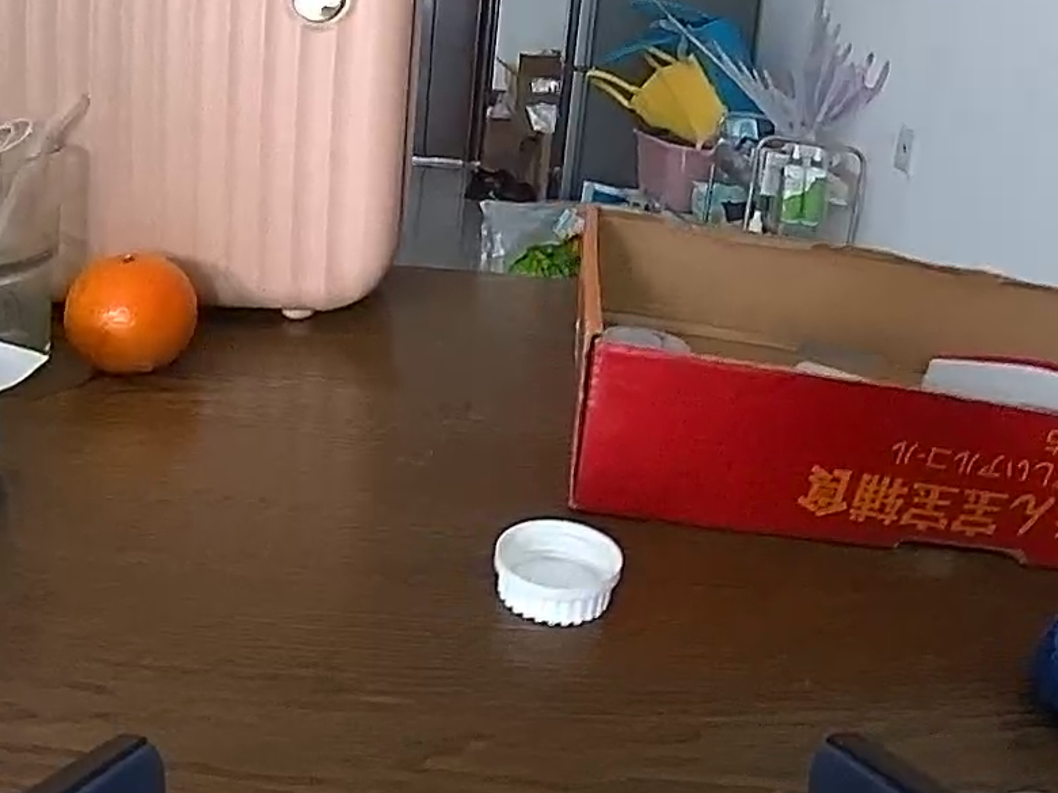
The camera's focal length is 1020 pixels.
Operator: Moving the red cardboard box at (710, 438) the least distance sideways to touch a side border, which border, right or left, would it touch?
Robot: right
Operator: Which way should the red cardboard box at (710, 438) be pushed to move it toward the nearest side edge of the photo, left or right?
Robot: right
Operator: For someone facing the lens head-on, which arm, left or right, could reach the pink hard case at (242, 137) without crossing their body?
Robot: right
